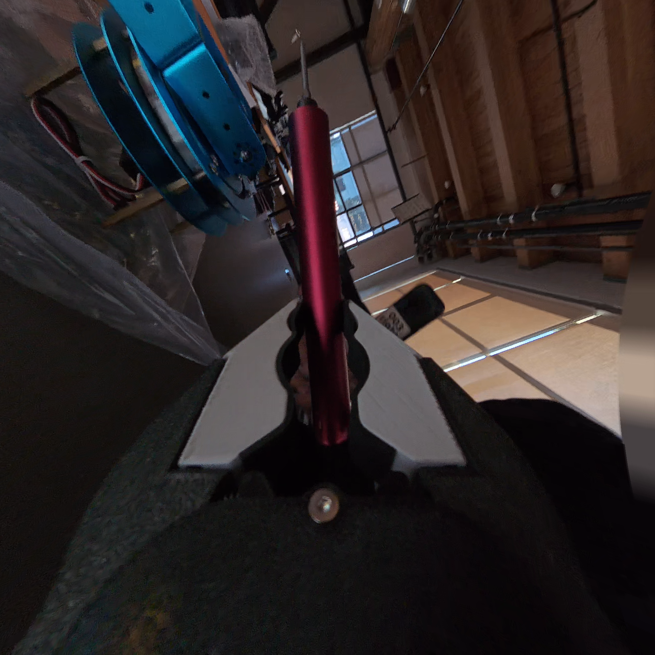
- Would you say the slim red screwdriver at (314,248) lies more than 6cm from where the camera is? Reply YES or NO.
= YES
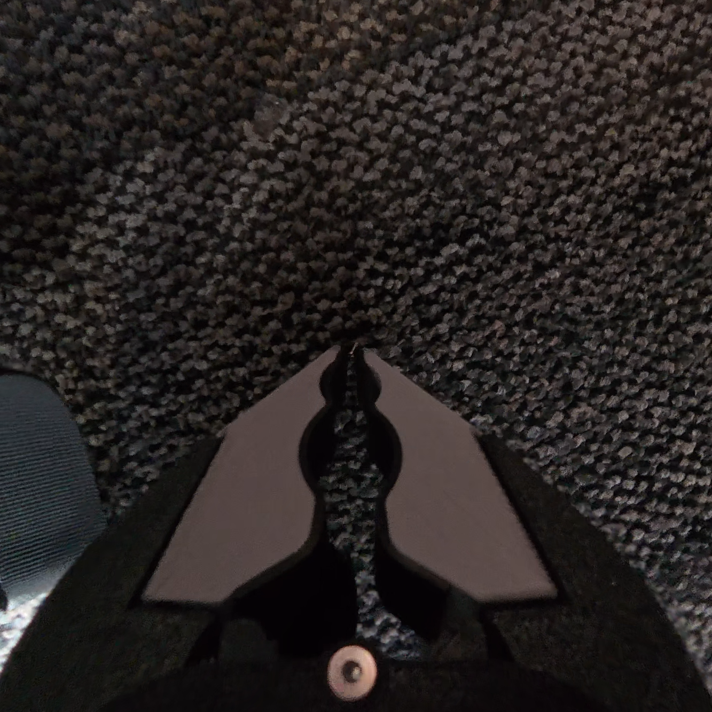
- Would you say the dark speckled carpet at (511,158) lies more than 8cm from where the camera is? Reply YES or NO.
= YES
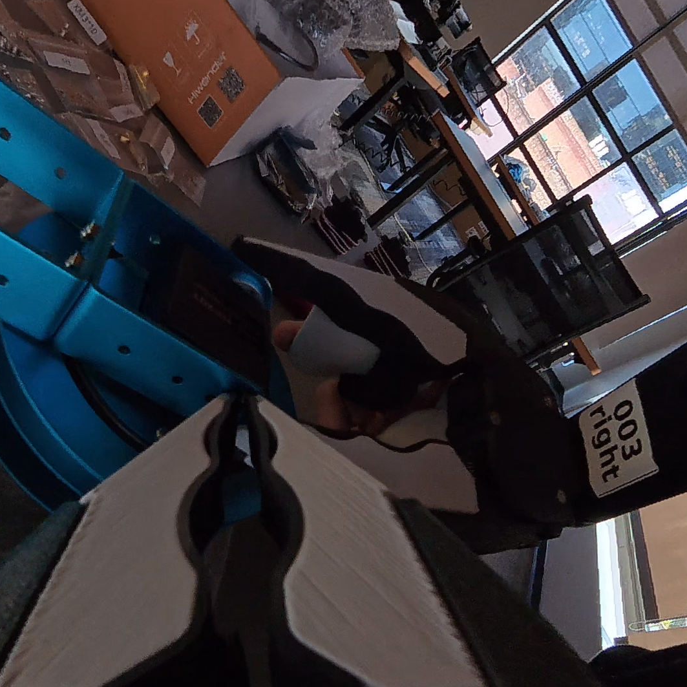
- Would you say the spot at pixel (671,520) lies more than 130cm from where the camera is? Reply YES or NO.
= YES
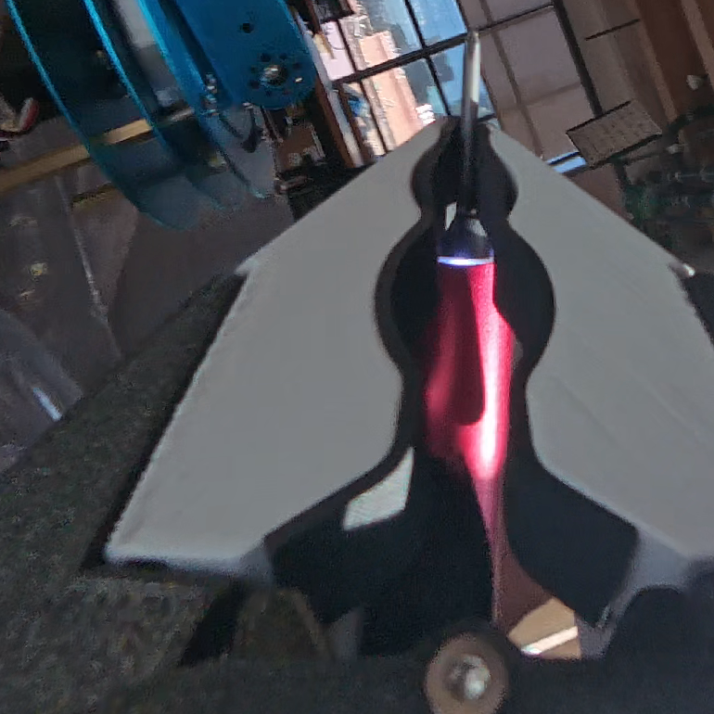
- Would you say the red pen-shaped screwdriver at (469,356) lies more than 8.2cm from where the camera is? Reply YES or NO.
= YES
